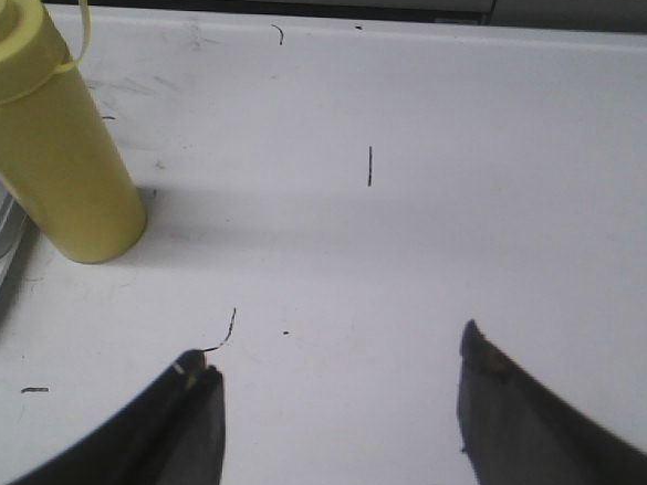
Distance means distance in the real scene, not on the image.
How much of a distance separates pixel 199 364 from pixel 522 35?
0.484 metres

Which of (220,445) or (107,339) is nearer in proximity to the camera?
(220,445)

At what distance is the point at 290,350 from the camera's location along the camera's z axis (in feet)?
1.117

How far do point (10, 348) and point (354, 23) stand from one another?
37.9 cm

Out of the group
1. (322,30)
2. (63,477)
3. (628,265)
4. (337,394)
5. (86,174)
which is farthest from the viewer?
(322,30)

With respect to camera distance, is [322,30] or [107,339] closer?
[107,339]

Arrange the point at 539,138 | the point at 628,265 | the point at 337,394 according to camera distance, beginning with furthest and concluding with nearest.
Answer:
1. the point at 539,138
2. the point at 628,265
3. the point at 337,394

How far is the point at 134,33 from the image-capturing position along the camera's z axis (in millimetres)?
484

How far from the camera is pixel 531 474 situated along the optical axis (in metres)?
0.079

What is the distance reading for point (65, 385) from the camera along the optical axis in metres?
0.326

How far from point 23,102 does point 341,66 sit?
283mm

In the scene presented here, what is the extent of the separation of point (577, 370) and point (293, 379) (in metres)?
0.174

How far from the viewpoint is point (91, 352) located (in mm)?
336

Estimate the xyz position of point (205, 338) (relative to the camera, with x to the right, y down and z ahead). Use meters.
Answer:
(-0.074, 0.060, 0.343)

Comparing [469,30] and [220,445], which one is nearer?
[220,445]

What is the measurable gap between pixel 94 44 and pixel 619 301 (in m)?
0.460

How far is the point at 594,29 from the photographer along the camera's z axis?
1.654 ft

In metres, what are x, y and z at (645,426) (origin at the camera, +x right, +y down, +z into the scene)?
(0.187, 0.108, 0.320)

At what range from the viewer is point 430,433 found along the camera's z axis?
0.317m

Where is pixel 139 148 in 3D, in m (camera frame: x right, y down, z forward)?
(-0.140, -0.072, 0.419)

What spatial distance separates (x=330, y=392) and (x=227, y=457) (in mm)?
68

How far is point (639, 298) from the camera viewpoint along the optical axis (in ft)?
1.187

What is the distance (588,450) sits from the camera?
7.3 centimetres
